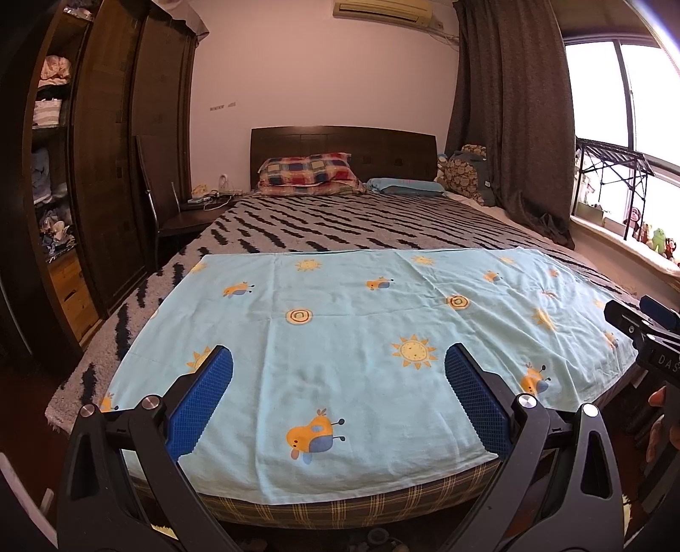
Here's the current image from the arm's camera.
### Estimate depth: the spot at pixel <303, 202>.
It's roughly 138.9 cm from the lens.

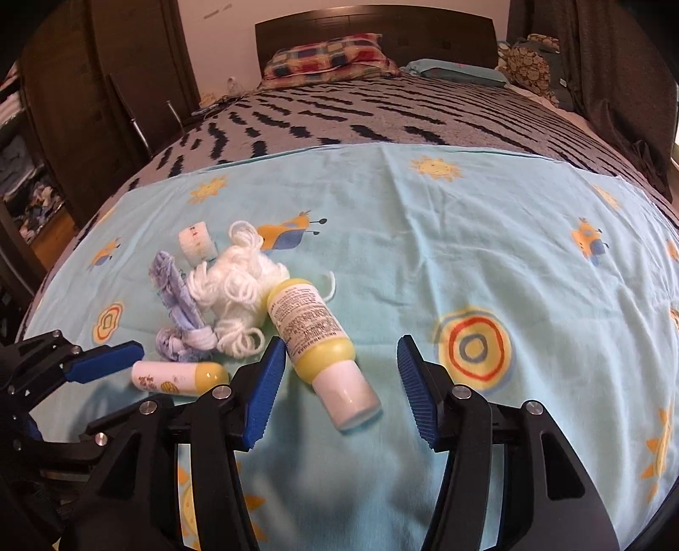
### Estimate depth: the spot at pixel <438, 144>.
It's roughly 30.3 cm from the lens.

